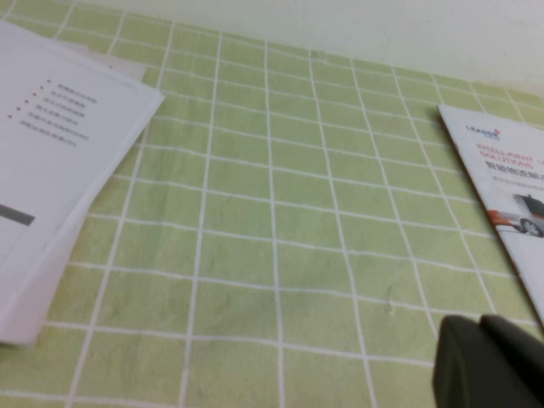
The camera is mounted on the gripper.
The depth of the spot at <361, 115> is 49.9 centimetres.
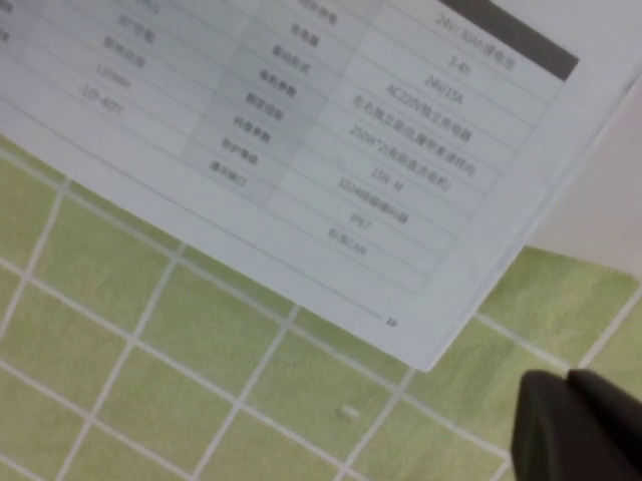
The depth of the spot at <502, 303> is 21.7 centimetres.
